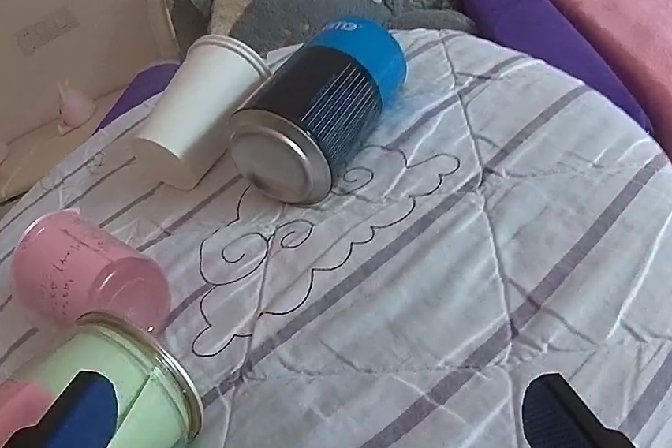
Which direction, right or left, would the pink plastic cup at pixel (69, 266) need to go to end up on the other side of the white paper cup at pixel (178, 142) as seen by the camera? right
If rows were numbered upward starting from the bottom edge, which of the pink plastic cup at pixel (69, 266) or the white paper cup at pixel (178, 142) would be in a lower-numbered row? the pink plastic cup
If the white paper cup at pixel (178, 142) were pushed sideways until it fit snugly against the pink plastic cup at pixel (69, 266), which way would it travel in the photo, right or left? left
